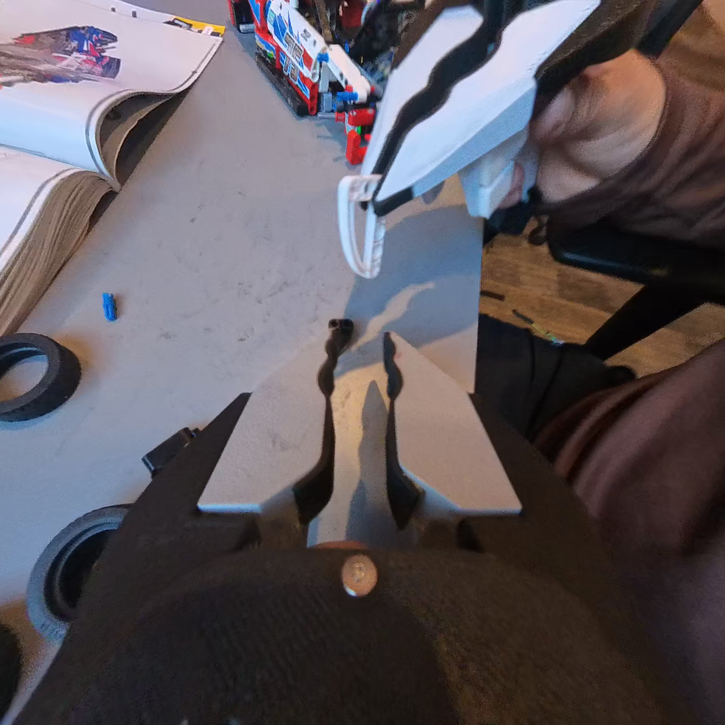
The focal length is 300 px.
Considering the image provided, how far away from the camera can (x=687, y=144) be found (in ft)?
0.60

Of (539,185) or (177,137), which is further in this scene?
(177,137)

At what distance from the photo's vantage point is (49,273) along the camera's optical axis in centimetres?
17.7

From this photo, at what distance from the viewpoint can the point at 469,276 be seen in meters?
0.23

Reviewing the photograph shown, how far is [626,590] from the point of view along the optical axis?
156 mm

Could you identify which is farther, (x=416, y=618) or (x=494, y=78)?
(x=494, y=78)

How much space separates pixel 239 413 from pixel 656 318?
453mm

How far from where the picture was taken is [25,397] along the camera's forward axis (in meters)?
0.14

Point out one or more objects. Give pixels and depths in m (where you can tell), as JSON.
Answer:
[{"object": "panel", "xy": [361, 231]}, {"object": "blue pin", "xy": [110, 306], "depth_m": 0.174}, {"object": "open instruction book", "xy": [78, 118], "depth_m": 0.187}, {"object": "small black connector", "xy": [340, 324]}, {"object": "grey table", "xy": [235, 235], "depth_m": 0.214}]

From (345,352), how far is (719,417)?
21.6 cm

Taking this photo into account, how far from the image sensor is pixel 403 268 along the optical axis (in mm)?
223

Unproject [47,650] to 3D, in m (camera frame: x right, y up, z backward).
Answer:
(-0.120, -0.110, -0.116)

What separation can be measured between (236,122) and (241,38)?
148mm

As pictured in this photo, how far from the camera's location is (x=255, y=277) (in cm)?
20.2

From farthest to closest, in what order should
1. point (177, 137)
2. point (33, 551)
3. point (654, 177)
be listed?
point (177, 137), point (654, 177), point (33, 551)

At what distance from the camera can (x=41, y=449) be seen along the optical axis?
14.4cm

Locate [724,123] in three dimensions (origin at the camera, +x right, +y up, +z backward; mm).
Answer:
(216, 142, -181)

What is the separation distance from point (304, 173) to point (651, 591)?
1.129ft
